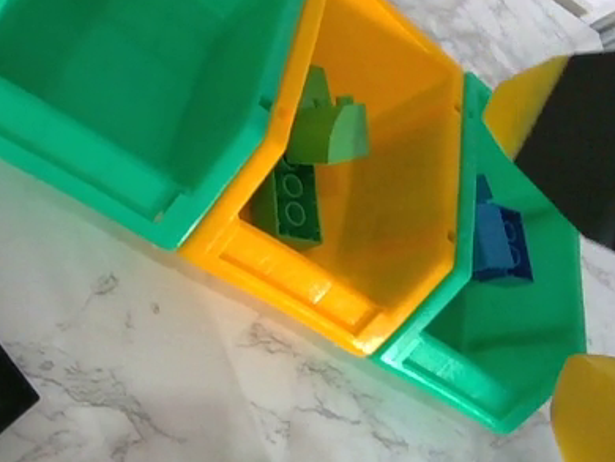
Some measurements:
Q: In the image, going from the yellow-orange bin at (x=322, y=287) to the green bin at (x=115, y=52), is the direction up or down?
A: up
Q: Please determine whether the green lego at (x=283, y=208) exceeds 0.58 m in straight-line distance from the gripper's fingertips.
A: no
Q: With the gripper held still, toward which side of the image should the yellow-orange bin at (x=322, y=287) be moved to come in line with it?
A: left
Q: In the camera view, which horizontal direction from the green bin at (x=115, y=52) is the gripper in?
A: right
